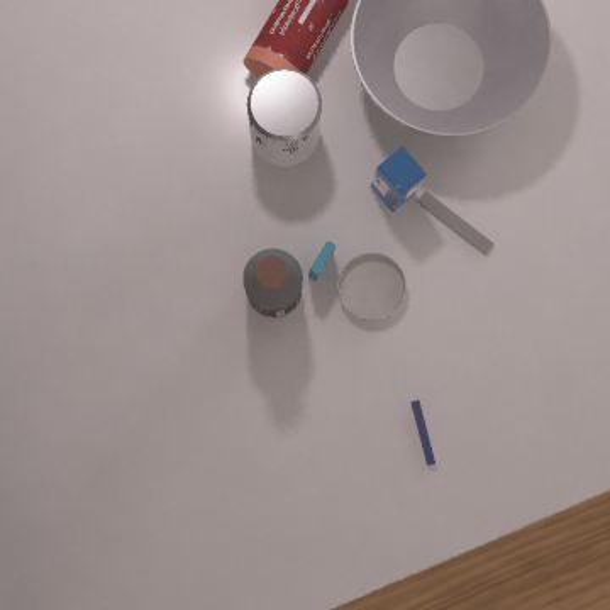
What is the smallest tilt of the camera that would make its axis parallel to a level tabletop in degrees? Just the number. 84
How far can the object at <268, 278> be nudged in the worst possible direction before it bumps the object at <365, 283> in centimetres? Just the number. 3.8
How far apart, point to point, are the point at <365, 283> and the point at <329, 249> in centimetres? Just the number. 7.1
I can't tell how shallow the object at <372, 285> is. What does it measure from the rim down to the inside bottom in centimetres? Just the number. 1.1
